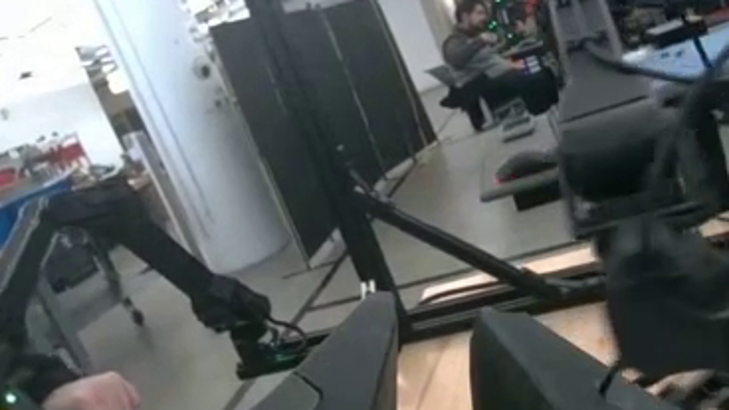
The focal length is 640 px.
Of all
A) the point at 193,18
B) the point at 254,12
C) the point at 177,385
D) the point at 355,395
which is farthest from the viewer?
the point at 193,18

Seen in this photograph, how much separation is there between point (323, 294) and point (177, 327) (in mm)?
1096

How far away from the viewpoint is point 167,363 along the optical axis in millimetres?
3736

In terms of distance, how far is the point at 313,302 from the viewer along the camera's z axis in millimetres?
3868

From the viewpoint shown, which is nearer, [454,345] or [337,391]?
[337,391]

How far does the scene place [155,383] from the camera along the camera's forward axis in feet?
11.594

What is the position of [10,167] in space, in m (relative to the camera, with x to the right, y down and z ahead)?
(-2.490, -0.266, 4.534)

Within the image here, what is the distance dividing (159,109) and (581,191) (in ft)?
14.616

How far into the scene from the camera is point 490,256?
0.878 metres

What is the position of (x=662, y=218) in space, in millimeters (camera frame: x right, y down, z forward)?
(172, 8, 368)

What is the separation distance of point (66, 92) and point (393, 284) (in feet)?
15.479

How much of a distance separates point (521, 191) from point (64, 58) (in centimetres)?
457.7

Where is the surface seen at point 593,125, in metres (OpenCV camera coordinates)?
(0.141, -0.049, 0.395)

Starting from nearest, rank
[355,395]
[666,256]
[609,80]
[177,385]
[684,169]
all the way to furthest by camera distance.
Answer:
[355,395] < [666,256] < [684,169] < [609,80] < [177,385]

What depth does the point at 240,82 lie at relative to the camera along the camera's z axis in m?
3.519

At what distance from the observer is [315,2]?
5.228 m

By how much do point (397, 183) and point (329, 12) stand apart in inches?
58.89

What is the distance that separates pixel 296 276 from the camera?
4421 mm

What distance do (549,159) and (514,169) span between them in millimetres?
70

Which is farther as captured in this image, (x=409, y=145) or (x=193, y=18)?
(x=409, y=145)

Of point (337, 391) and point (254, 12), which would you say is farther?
point (254, 12)

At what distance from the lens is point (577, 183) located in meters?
0.401

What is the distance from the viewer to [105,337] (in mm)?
4737
